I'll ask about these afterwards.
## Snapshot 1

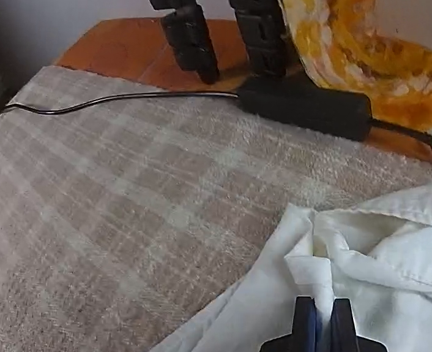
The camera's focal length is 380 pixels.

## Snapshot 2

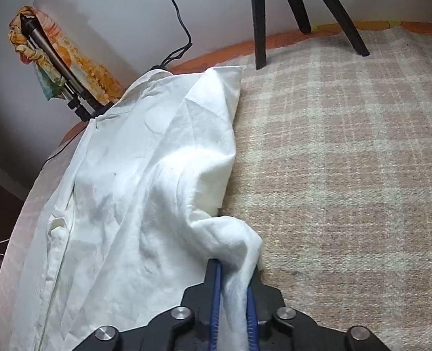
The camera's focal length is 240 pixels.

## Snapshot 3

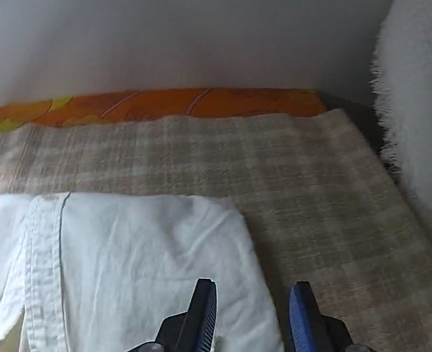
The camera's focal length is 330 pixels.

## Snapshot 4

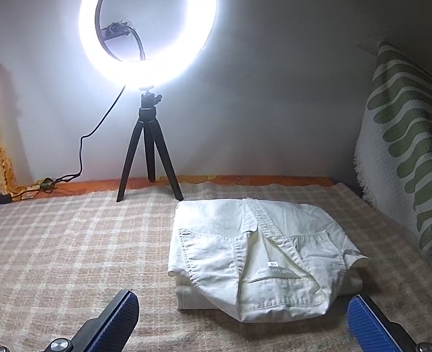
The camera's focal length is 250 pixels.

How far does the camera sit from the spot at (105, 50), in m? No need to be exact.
about 0.41 meters
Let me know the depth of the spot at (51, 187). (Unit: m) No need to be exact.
about 0.51 meters
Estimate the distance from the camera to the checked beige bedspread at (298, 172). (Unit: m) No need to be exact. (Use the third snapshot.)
about 0.32 meters
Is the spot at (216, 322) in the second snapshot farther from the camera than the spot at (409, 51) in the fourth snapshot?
no
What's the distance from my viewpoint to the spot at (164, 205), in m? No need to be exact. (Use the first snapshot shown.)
about 0.18 meters
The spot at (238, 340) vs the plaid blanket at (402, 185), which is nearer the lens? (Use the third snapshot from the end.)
the spot at (238, 340)
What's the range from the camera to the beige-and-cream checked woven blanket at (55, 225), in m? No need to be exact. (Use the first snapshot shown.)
about 0.21 meters
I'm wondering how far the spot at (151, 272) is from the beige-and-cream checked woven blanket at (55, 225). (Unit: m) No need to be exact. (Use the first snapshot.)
about 0.09 meters
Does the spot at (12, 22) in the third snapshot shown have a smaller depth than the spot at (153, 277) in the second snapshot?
no
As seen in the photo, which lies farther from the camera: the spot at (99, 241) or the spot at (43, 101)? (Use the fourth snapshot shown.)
the spot at (43, 101)
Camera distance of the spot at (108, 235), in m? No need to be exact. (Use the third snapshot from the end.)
about 0.19 meters
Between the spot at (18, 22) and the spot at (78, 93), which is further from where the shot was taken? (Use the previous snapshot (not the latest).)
the spot at (78, 93)
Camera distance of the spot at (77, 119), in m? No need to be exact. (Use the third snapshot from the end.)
about 0.64 meters
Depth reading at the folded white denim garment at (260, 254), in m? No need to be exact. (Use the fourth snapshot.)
about 0.30 meters
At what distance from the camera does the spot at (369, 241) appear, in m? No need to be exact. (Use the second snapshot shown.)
about 0.10 meters
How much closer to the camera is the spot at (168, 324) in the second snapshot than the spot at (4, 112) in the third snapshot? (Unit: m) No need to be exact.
0.29 meters
